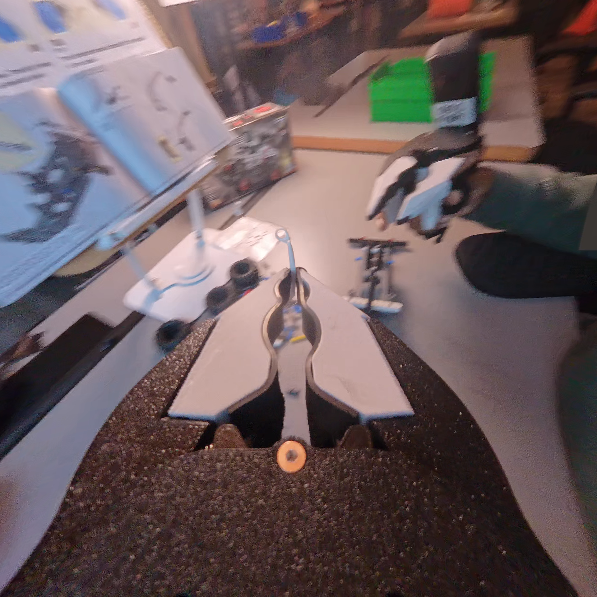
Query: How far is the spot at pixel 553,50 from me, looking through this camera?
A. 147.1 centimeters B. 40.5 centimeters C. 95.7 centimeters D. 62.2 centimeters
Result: C
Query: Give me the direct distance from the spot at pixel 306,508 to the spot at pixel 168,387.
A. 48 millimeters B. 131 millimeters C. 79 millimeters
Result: A
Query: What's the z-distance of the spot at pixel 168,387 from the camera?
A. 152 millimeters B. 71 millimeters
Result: B
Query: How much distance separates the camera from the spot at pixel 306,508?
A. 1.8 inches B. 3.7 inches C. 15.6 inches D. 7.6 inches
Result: A
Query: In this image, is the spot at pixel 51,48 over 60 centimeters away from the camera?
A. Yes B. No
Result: B
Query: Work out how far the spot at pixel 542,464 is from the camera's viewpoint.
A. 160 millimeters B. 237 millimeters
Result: B
